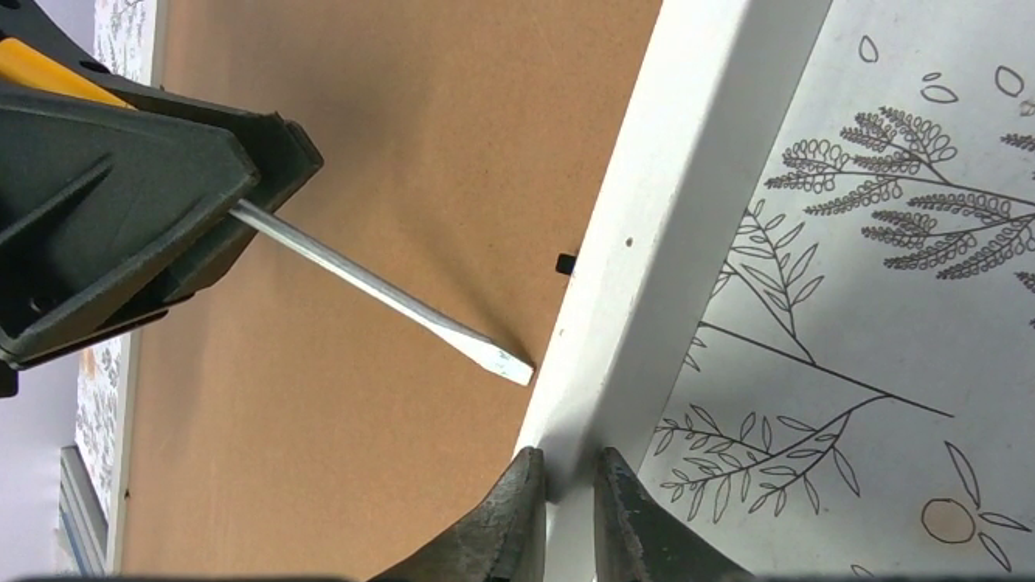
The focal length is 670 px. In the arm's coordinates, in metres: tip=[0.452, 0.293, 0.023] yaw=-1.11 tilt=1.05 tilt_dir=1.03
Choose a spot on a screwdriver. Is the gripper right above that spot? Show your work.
Screwdriver: pixel (13, 61)
Spot straight below the gripper: (570, 462)
Gap right in the image ≈ -0.121 m
Gap up in the image ≈ 0.099 m
Image right, in the arm's axes = (cos(yaw), sin(yaw)) = (cos(-1.11), sin(-1.11)) = (0.445, -0.896)
Image up, in the arm's axes = (-sin(yaw), cos(yaw)) = (0.896, 0.445)
Move = gap right × image right + gap up × image up = -0.121 × (0.445, -0.896) + 0.099 × (0.896, 0.445) = (0.035, 0.152) m
Target = tip + move = (0.452, 0.293) + (0.035, 0.152) = (0.487, 0.445) m
Length of the move = √(0.035² + 0.152²) = 0.156 m
Lined up (within 0.02 m)? 0.156 ≥ 0.02, so no
